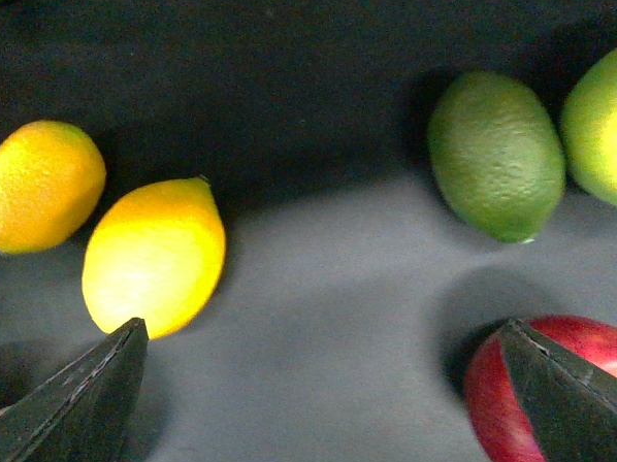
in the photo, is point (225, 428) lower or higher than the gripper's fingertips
lower

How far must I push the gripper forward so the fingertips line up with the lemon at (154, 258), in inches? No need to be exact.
3 inches

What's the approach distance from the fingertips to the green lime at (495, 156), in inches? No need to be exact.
4 inches

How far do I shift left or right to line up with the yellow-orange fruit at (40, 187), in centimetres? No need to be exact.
13 centimetres left

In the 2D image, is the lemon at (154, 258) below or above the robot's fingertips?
above

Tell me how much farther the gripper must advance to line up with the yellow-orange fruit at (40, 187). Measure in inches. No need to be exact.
4 inches

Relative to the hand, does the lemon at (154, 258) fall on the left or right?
left

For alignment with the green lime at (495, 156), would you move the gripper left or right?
right

